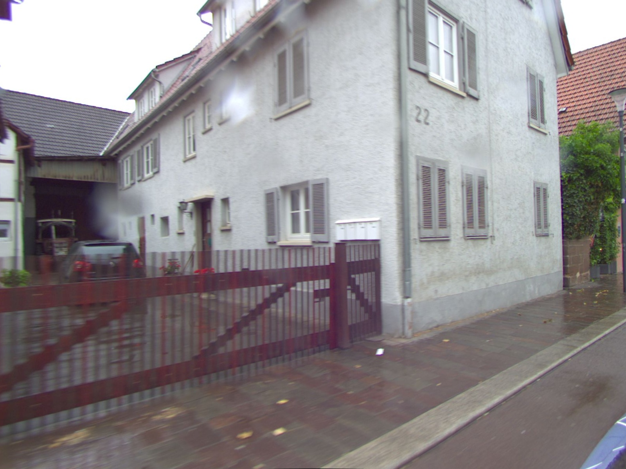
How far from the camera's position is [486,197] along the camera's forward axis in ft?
24.1

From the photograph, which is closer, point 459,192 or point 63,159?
point 459,192

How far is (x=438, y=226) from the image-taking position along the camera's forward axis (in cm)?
619

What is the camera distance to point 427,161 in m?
6.04

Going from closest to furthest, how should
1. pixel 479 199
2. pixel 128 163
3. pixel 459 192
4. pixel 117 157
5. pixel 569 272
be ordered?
pixel 459 192
pixel 479 199
pixel 569 272
pixel 128 163
pixel 117 157

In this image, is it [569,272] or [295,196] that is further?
[569,272]

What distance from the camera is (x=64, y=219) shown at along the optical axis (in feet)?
60.6

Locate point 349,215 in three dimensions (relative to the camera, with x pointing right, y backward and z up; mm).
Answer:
(602, -6369, 304)

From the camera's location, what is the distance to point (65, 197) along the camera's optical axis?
66.7 feet

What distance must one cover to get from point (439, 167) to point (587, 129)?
7.83 m

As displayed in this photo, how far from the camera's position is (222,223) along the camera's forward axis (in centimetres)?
1005

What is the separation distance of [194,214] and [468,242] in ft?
25.5

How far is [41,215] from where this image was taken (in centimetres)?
1968

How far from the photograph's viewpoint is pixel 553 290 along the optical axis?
954 cm

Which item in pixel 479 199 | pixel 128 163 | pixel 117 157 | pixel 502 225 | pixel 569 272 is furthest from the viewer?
pixel 117 157

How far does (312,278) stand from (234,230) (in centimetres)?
506

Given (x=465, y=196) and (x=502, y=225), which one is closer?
(x=465, y=196)

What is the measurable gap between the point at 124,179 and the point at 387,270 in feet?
51.9

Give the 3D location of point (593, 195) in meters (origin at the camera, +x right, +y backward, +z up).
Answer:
(7.77, -10.66, 1.05)

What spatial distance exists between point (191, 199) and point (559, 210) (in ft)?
32.4

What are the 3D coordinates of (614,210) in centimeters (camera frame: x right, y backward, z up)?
(1176, -1499, 91)

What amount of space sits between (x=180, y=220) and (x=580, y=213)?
38.5 ft

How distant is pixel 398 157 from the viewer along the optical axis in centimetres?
559
